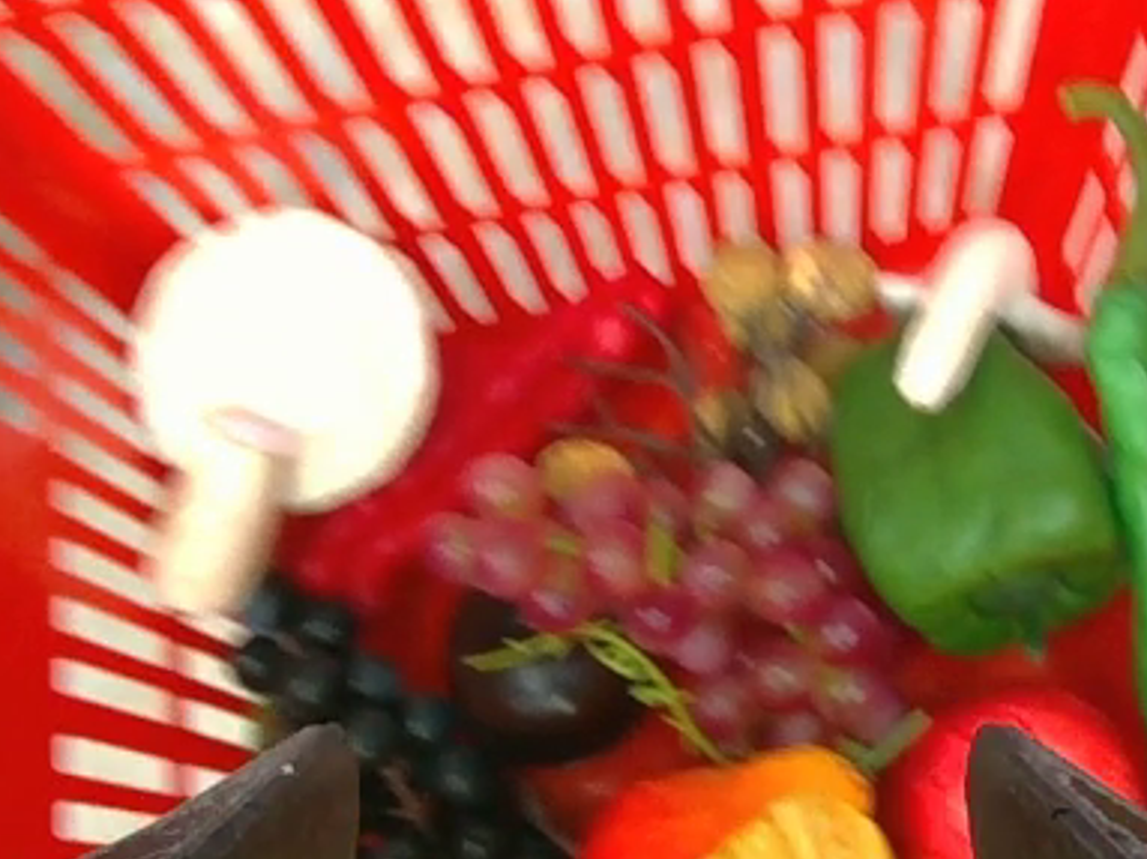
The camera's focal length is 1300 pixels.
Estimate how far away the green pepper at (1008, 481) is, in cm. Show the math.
Physical span ≈ 6.3 cm
Opposite edges: (844, 521), (1100, 460)
Span in pixels = √((1100 − 844)² + (521 − 460)²) = 263 px
Depth = focal length × physical span / span in pixels = 1300 × 6.3 / 263 = 31.1 cm
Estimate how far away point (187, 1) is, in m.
0.280
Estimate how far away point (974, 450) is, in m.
0.313
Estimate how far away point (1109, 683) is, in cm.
34.6
